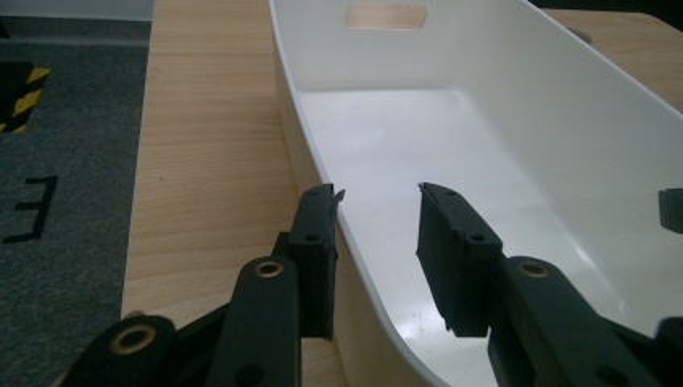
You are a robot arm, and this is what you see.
Operator: How far away does the point at (x=335, y=363) sit from the point where this was shot? I need it in mm.
Robot: 172
Operator: How far away does the point at (x=540, y=294) sit from the point where this was shot? I need it in mm.
Robot: 62
Operator: How far away does the point at (x=260, y=242) sit from the point where this was shot? I need it in mm.
Robot: 207
Operator: How far away does the point at (x=406, y=312) sit from the point where this was shot? I need it in mm.
Robot: 195
Operator: How far away does the point at (x=514, y=18) sit from the point where this was shot? I need it in mm.
Robot: 274
